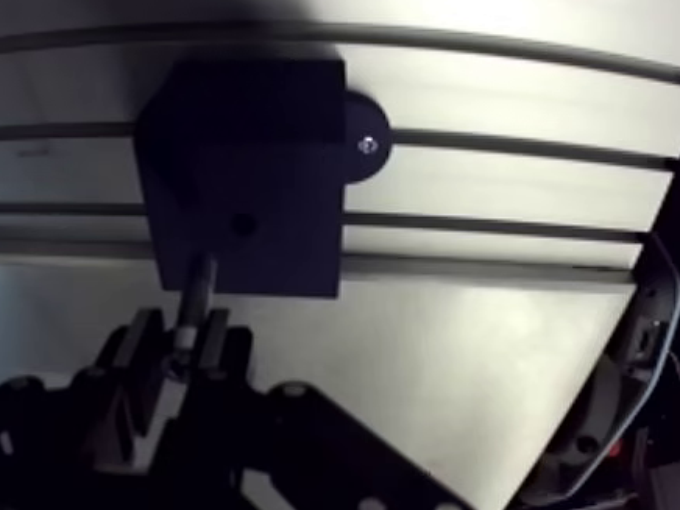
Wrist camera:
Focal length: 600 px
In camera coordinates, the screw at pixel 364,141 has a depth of 10.4 inches.
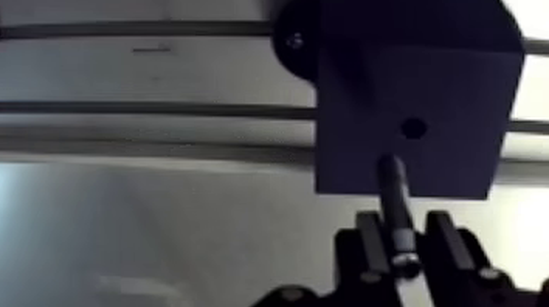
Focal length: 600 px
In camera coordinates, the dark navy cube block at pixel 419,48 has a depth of 7.9 inches.
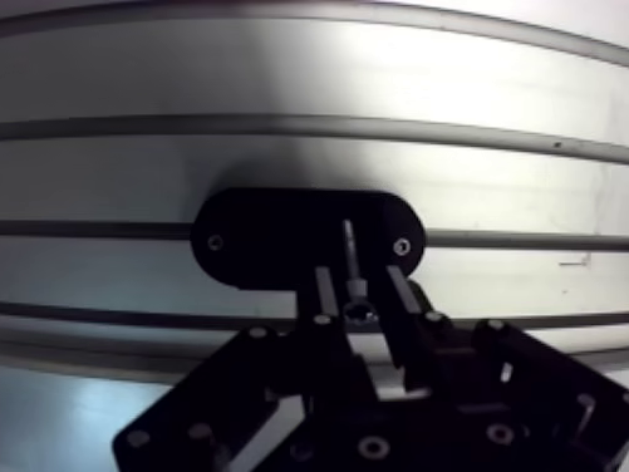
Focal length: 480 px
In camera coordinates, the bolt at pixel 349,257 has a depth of 7.5 inches.
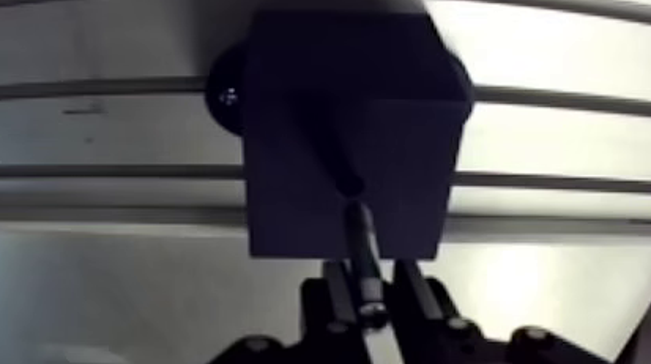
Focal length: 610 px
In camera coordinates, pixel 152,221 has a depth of 12.2 inches.
